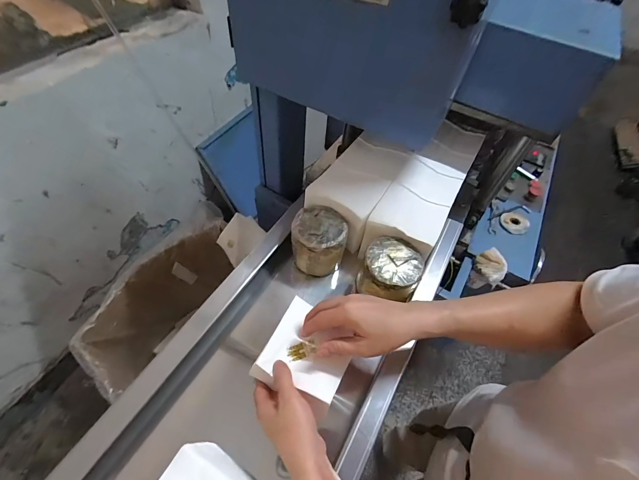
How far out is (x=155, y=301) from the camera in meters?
0.873

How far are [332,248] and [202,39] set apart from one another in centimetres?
104.1

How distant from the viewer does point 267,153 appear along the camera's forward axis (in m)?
0.798

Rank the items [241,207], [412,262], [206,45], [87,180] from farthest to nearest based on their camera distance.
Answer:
1. [241,207]
2. [206,45]
3. [87,180]
4. [412,262]

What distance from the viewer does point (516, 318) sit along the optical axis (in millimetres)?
378

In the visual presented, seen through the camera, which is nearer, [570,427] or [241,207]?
[570,427]

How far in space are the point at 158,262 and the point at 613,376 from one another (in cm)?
82.7

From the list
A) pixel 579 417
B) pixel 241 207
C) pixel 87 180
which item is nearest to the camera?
pixel 579 417

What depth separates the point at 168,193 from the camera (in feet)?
4.326

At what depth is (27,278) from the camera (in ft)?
3.173

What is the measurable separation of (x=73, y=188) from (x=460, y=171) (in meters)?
1.100

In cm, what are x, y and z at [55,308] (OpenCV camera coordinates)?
(-93.0, 24.1, 109.5)

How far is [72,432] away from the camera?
121.8 cm

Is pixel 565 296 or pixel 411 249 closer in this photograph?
pixel 565 296

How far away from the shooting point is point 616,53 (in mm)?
448

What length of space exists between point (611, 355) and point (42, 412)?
5.626ft

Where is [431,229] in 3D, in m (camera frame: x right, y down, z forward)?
(0.206, -0.020, 0.575)

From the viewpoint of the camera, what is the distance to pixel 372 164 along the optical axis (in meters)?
0.596

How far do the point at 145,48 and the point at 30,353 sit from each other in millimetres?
1093

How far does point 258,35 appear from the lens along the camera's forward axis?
0.556 meters

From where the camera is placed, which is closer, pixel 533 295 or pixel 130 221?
pixel 533 295

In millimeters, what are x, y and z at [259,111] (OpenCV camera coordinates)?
(-133, -282, 686)

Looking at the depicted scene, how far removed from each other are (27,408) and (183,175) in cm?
106.4
